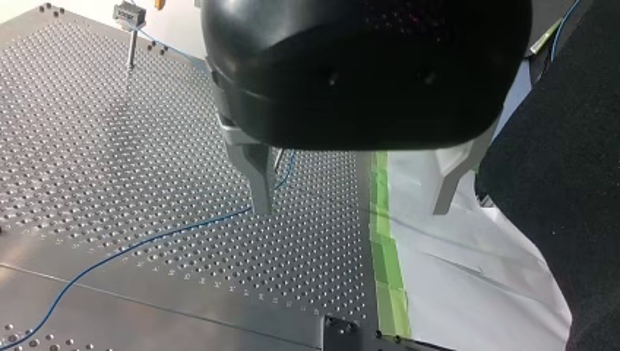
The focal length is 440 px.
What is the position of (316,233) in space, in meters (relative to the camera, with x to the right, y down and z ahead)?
(0.003, 0.073, 0.736)

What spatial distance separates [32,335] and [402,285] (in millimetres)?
501

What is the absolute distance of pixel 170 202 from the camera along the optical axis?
0.670 metres

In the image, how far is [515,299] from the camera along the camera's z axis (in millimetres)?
812

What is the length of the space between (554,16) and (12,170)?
1.476m

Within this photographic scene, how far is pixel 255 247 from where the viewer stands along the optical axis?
660 millimetres

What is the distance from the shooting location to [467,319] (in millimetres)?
717

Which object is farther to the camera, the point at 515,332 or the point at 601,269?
the point at 601,269

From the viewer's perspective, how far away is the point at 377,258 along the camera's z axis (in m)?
0.745

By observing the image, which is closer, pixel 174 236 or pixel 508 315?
pixel 174 236

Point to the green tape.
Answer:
(380,220)

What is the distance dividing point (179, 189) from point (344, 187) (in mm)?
324

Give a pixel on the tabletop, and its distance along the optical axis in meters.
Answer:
(110, 146), 0.718 meters

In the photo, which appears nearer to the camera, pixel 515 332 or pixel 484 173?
pixel 515 332

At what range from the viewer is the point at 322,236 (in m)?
0.737

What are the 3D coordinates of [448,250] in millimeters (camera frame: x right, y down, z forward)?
(255, 118, 851)

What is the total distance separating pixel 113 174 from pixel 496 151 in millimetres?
877

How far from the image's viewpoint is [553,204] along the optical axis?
951mm

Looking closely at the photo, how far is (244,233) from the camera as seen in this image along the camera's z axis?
67.6cm
